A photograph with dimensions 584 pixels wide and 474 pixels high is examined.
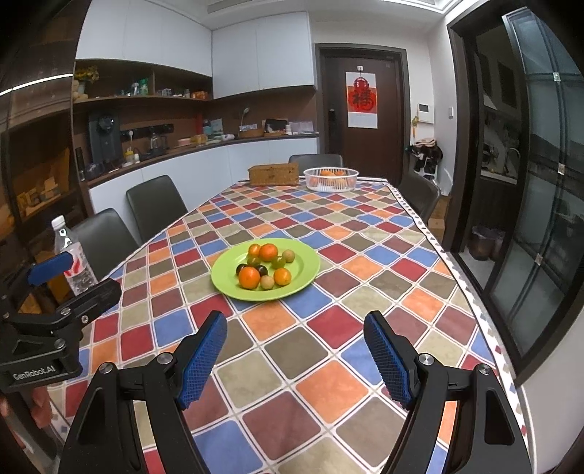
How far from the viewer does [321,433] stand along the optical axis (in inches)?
7.19

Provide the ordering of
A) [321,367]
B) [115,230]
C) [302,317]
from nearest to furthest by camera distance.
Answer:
[321,367], [302,317], [115,230]

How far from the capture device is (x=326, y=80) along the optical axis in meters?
1.918

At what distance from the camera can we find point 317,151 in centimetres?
197.1

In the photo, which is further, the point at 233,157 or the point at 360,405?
the point at 233,157

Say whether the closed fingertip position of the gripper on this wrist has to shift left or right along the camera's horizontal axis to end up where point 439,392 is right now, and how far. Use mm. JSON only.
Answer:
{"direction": "right", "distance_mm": 49}

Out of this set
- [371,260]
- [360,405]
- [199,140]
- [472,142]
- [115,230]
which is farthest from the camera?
[199,140]

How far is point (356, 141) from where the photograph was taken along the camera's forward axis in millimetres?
2229

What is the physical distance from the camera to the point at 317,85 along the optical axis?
1738 mm

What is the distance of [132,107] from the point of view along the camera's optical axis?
1137 mm

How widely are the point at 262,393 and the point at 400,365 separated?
21.8 centimetres

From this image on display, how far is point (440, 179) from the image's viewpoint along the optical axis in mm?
1798

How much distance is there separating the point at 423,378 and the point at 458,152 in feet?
6.783

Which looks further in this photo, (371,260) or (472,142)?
(472,142)

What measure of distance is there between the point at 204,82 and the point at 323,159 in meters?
1.626

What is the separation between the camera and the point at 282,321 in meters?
0.337

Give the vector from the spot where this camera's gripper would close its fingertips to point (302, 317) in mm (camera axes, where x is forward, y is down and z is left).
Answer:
(216, 67, -10)

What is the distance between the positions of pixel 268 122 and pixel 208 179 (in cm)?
91.3

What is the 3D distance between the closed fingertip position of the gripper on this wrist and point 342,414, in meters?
0.173

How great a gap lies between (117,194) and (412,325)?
1328 mm

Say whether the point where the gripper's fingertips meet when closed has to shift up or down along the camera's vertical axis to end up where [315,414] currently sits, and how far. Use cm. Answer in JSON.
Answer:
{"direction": "down", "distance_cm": 14.8}

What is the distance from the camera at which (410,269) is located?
43.4 cm

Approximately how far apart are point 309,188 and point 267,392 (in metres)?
0.903

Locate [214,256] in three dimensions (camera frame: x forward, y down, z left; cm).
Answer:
(52.5, 1.3, 19.8)

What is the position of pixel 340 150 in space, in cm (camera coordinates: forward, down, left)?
(231.6, -113.8, -50.8)

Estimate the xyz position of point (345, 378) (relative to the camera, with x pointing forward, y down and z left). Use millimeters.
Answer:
(244, 159, -62)
